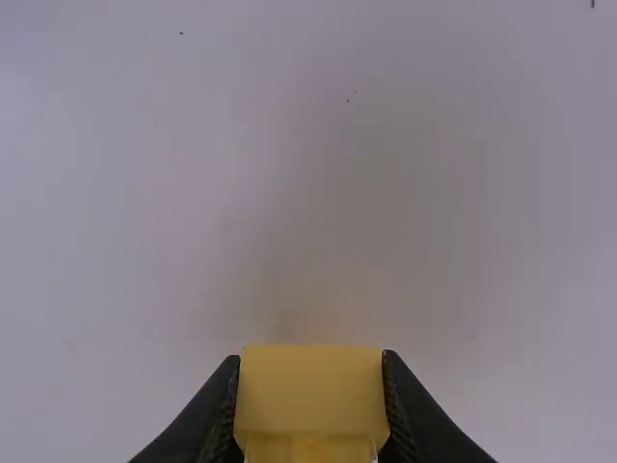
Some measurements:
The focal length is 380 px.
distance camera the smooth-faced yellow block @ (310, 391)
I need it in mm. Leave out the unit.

81

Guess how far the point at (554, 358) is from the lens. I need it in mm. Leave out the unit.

121

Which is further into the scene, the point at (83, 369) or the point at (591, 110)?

point at (83, 369)

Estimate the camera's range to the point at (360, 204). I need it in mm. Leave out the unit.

111

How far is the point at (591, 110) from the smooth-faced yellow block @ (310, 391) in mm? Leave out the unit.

104

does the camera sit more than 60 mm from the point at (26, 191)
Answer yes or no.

Yes.

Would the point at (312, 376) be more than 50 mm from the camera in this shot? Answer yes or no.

Yes.

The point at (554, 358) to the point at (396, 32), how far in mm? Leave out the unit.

111

